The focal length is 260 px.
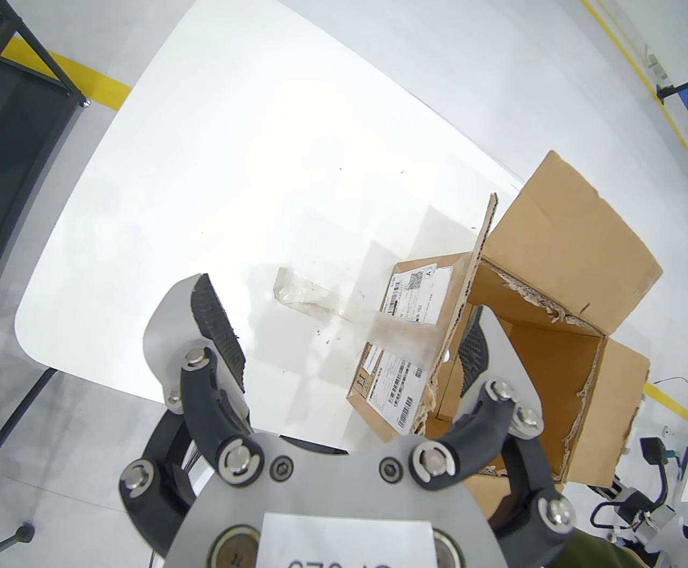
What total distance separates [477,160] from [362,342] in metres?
0.414

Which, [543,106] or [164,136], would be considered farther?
[543,106]

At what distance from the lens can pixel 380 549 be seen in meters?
0.044

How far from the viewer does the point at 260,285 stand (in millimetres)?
366

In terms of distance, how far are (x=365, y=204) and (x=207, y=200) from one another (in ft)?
0.768

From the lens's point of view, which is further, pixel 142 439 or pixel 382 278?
pixel 142 439

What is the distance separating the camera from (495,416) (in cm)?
7.5

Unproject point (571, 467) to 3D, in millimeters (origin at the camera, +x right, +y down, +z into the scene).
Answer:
(355, 265, 350)

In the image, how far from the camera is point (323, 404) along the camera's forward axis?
40.0cm

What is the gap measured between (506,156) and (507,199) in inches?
43.94

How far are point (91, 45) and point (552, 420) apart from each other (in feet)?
5.306

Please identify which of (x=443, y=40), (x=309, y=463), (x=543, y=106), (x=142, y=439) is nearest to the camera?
(x=309, y=463)

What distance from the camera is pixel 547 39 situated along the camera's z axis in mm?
1398

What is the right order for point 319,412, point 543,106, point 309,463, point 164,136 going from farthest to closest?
point 543,106, point 319,412, point 164,136, point 309,463

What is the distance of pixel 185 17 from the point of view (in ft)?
1.060

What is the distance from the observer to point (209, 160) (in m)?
0.340

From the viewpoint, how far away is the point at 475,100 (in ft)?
4.099

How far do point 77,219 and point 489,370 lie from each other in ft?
1.434

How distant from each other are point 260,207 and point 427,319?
10.55 inches

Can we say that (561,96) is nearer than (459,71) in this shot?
No

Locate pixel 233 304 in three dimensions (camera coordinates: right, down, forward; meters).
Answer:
(-0.139, 0.020, 0.354)

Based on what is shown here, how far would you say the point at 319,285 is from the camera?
0.393 metres

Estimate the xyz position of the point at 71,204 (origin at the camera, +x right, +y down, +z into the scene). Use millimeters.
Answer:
(-320, -105, 291)
